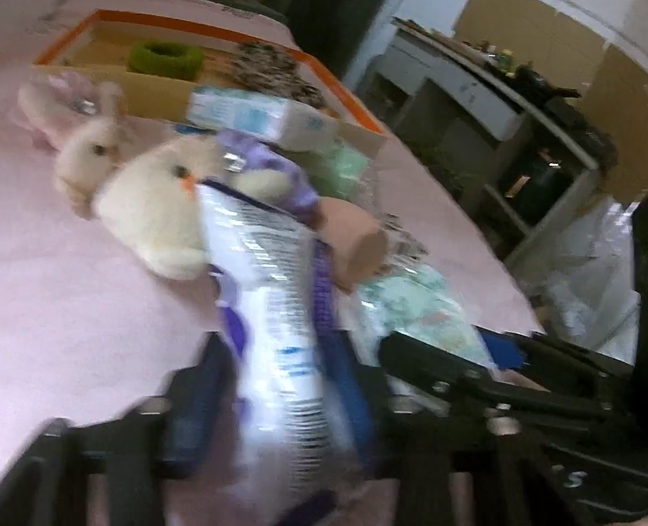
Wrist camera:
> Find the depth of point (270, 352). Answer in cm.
8.4
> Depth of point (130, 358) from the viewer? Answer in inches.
3.9
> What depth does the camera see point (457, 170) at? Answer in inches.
58.3
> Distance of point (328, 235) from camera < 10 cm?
No
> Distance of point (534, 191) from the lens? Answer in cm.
111.3
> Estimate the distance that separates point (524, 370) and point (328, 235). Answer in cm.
13.1
